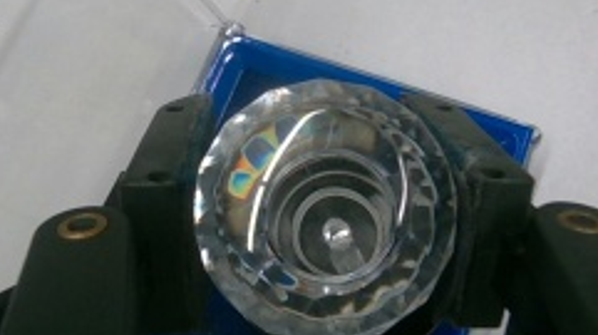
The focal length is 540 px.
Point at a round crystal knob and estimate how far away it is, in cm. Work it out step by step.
Location: (326, 192)
Endpoints: (194, 212), (455, 212)
Apparent size = 455 - 194 = 261 px
Real size ≈ 4.1 cm
Distance = focal length * real size / apparent size = 540 * 4.1 / 261 = 8.5 cm
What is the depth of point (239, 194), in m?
0.088
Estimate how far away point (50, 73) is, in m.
0.168
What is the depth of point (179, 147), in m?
0.090
